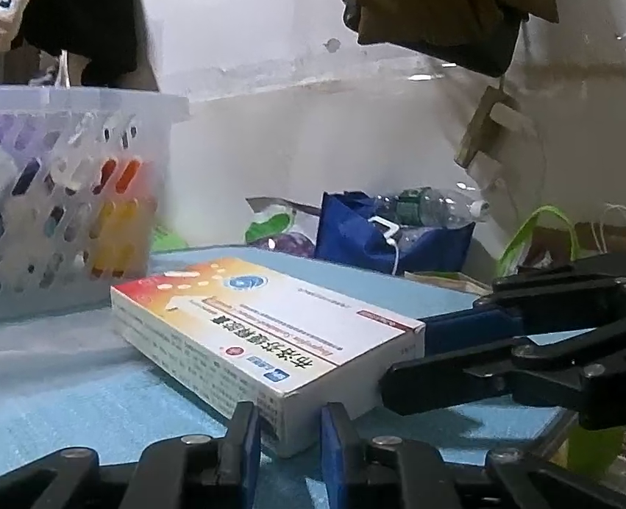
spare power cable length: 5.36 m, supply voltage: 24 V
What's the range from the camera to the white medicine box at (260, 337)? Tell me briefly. It's 184 mm away.
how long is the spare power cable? 5.36 m
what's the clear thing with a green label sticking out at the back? a plastic bottle
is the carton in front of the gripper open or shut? shut
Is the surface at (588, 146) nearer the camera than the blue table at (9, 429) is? nope
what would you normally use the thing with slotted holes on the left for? It's used for storing and carrying small items.
